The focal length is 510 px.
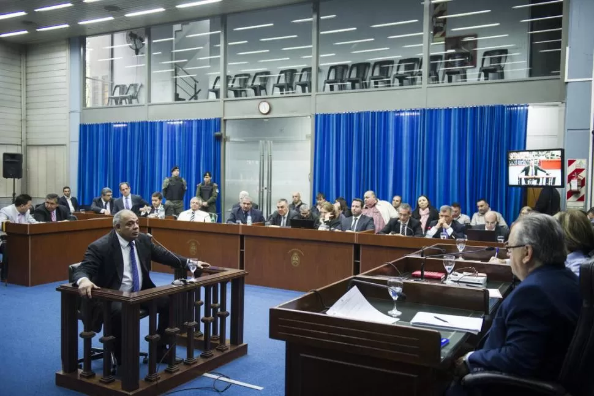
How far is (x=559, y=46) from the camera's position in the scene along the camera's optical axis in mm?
7980

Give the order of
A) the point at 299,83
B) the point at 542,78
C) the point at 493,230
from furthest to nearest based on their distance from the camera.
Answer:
the point at 299,83
the point at 542,78
the point at 493,230

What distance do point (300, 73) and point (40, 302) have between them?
6.70 metres

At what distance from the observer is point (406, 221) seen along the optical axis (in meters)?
6.40

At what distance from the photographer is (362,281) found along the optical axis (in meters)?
2.93

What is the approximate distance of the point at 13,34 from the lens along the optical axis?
11727mm

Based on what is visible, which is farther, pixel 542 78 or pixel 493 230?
pixel 542 78

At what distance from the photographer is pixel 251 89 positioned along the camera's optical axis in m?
10.6

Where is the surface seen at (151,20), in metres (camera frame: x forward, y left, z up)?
(10.98, 3.16, 3.85)

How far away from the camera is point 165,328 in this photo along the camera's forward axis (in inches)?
144

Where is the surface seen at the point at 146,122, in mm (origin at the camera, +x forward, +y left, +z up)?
(11547, 3448, 1728)

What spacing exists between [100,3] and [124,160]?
3622mm

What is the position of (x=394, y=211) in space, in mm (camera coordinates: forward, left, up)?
(8367, -1607, -228)

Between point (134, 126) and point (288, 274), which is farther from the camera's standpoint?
point (134, 126)

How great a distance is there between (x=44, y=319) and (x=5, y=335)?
1.77 feet

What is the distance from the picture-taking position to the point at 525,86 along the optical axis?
7.97 m

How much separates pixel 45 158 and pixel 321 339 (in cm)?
1284

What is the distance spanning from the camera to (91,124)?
12.3m

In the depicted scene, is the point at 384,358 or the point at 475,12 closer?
the point at 384,358

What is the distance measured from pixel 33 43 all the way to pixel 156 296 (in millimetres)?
12061

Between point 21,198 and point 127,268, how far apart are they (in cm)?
388

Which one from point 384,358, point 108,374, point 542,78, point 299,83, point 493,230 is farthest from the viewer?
point 299,83

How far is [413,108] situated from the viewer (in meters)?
8.80
